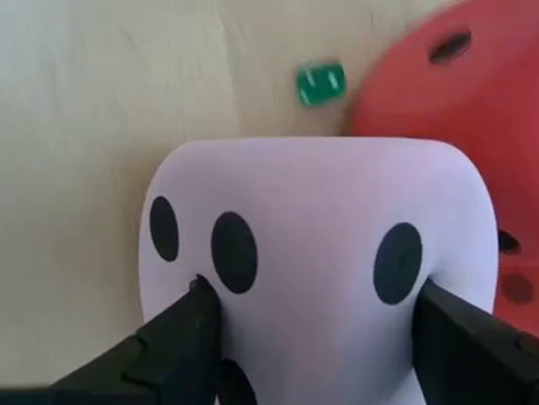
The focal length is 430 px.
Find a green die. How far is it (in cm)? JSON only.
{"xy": [322, 81], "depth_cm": 16.1}
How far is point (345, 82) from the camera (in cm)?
16.7
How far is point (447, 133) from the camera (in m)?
0.135
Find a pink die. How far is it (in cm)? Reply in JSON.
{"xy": [315, 223], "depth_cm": 8.0}
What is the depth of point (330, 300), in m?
0.080
